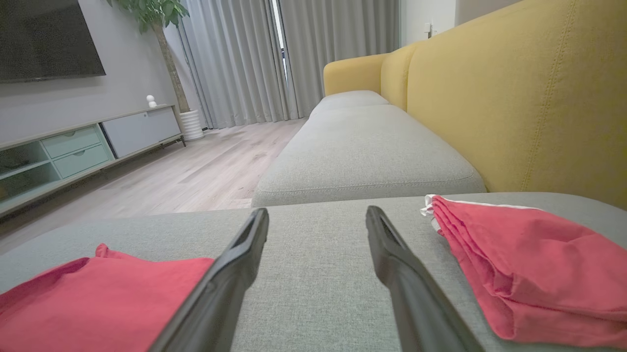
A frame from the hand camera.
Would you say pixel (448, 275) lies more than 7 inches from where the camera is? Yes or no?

Yes

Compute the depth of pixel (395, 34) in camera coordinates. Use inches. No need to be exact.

118

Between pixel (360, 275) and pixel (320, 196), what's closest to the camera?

pixel (360, 275)

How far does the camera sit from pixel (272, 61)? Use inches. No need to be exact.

130

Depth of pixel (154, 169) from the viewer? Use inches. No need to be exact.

85

